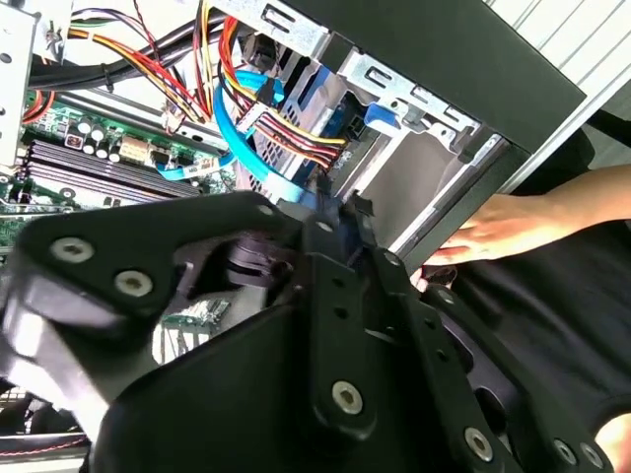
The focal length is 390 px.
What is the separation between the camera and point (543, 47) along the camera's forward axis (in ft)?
1.19

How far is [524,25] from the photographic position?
342mm

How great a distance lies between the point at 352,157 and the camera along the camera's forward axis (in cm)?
20.3

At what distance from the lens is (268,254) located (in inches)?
4.33

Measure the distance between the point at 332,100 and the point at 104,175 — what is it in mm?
221

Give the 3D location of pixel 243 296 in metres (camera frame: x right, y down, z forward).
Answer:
(-0.020, 0.017, 0.108)

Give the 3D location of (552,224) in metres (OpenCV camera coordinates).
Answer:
(0.298, -0.013, 0.483)

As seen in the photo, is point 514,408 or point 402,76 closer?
point 514,408

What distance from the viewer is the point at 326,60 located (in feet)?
0.49

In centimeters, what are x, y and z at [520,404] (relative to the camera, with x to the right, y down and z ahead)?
(4.8, 3.9, 8.9)

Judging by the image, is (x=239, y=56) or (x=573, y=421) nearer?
(x=573, y=421)

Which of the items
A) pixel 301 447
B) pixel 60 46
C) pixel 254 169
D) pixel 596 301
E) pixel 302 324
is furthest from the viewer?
pixel 596 301

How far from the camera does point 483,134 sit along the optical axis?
7.66 inches

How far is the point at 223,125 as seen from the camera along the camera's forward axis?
0.16 meters

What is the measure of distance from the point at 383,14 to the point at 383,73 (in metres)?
0.02

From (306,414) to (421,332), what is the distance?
1.49 inches

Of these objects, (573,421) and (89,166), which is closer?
(573,421)

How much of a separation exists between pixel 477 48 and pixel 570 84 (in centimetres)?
5.9

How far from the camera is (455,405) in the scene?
0.238 ft

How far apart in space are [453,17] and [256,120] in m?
0.09

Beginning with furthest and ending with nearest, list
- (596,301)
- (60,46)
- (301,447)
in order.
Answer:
(596,301)
(60,46)
(301,447)

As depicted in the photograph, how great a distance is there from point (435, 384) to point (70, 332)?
66 millimetres

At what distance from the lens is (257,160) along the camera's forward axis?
0.497ft
